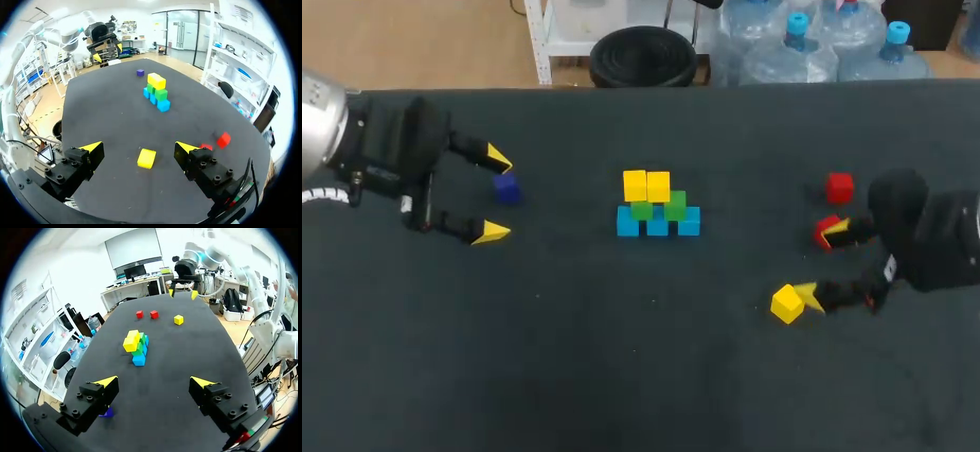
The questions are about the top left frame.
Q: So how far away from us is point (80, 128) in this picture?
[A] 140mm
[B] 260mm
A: [B] 260mm
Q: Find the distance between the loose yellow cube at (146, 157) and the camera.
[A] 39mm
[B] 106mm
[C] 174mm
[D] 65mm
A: [C] 174mm
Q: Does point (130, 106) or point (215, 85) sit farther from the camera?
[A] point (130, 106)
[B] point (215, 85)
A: [B] point (215, 85)
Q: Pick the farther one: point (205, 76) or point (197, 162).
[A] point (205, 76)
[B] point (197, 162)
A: [A] point (205, 76)
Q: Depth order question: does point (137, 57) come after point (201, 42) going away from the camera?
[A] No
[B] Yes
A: [B] Yes
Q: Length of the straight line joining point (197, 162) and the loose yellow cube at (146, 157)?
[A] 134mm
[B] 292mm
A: [A] 134mm
